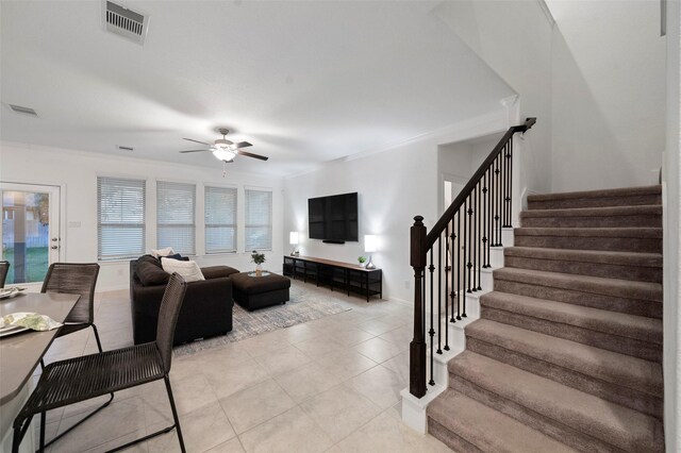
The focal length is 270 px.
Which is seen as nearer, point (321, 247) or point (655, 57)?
point (655, 57)

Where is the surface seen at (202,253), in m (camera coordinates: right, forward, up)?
(-3.33, 6.49, -0.66)

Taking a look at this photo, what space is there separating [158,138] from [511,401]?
5515mm

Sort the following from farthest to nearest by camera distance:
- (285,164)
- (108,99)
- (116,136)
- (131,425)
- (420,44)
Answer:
(285,164) > (116,136) > (108,99) > (420,44) > (131,425)

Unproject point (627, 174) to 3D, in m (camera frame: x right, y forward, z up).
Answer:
(3.56, 3.33, 0.64)

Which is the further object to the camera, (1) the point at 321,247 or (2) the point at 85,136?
(1) the point at 321,247

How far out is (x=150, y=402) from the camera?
2041mm

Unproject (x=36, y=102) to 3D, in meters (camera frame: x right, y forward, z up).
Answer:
(-3.59, 3.17, 1.46)

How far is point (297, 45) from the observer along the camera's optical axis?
2203 mm

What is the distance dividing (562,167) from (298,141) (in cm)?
400

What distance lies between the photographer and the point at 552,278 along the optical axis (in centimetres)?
198

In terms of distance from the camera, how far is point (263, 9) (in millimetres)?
1846

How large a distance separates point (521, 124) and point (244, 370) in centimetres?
393

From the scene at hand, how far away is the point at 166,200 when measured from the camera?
609cm

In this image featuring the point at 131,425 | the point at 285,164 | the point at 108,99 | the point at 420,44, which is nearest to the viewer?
the point at 131,425

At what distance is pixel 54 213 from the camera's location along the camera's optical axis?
4.97 metres

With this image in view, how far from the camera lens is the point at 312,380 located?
2.31 metres

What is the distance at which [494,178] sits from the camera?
118 inches

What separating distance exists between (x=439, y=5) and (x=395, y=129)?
2218 mm

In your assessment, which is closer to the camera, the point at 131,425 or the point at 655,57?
the point at 131,425

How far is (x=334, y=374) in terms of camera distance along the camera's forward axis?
7.86 ft

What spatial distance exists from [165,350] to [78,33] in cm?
246

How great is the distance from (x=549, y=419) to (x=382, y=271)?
3529 millimetres
